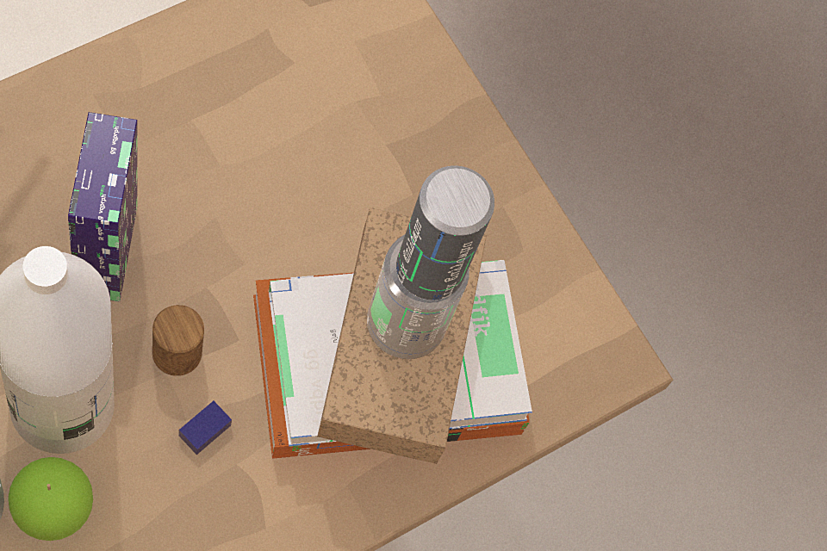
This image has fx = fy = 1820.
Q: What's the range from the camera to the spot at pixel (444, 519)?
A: 2.30 m
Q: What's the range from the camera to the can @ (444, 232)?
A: 1.26 m
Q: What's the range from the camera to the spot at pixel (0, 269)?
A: 1.59 m
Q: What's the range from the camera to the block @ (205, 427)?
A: 1.54 m
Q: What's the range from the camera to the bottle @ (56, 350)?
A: 1.31 m
